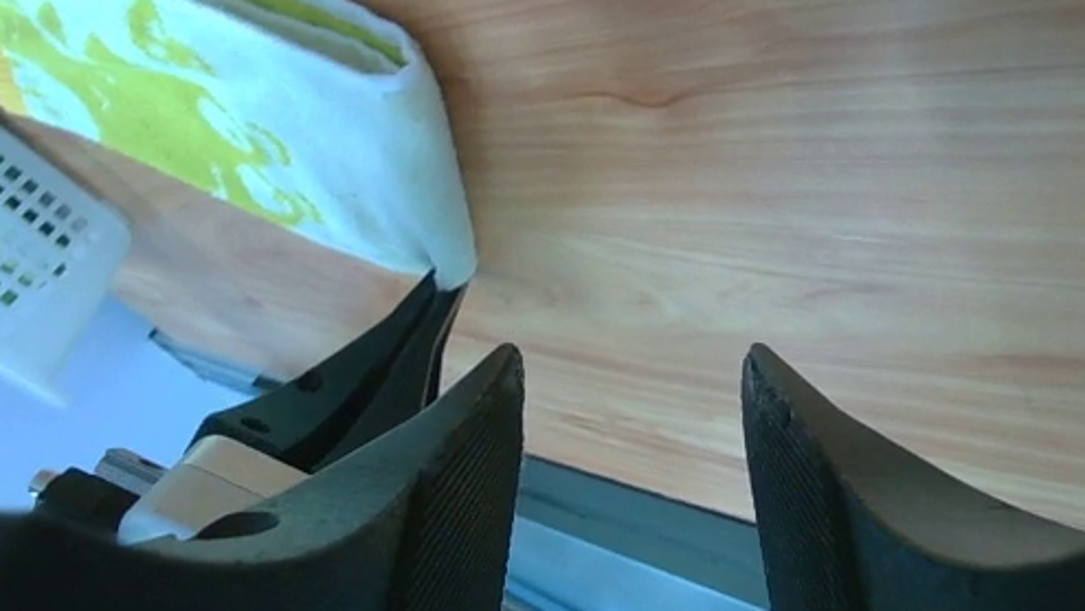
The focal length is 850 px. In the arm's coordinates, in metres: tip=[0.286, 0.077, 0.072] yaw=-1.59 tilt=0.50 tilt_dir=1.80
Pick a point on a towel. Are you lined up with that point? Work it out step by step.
Towel: at (119, 31)
Going straight down, the gripper lands at: (767, 134)
Gap right in the image: about -0.196 m
Gap up in the image: about -0.038 m (measured parallel to the ground, though from here the point appears above the landing spot)
Image right, in the arm's axes = (cos(yaw), sin(yaw)) = (cos(-1.59), sin(-1.59)) = (-0.019, -1.000)
Image up, in the arm's axes = (-sin(yaw), cos(yaw)) = (1.000, -0.019)
Move = gap right * image right + gap up * image up = -0.196 * (-0.019, -1.000) + (-0.038) * (1.000, -0.019) = (-0.034, 0.197) m
New position = tip + move = (0.286, 0.077) + (-0.034, 0.197) = (0.252, 0.274) m
Length of the move = sqrt((-0.034)^2 + 0.197^2) = 0.200 m
Lined up (within 0.02 m)? 0.200 >= 0.02, so no
